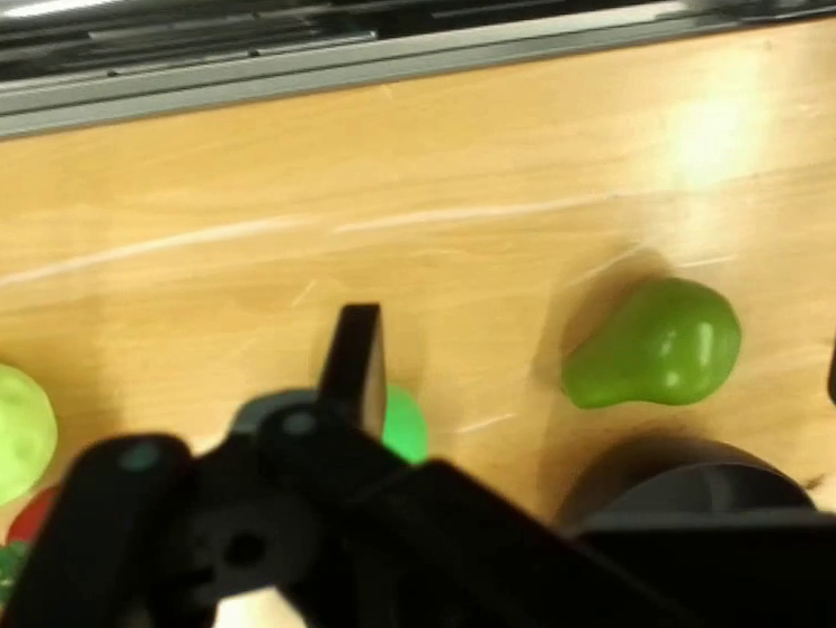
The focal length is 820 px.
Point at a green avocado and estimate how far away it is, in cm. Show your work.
Pixel: (659, 357)
Opposite edges: (581, 345), (740, 338)
Size in the image = √((740 − 581)² + (345 − 338)²) = 159 px
Actual size ≈ 8.0 cm
Distance = focal length × actual size ÷ size in the image = 820 × 8.0 ÷ 159 = 41.3 cm
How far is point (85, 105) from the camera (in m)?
0.36
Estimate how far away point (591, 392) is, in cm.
42.6
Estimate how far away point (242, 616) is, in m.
0.46
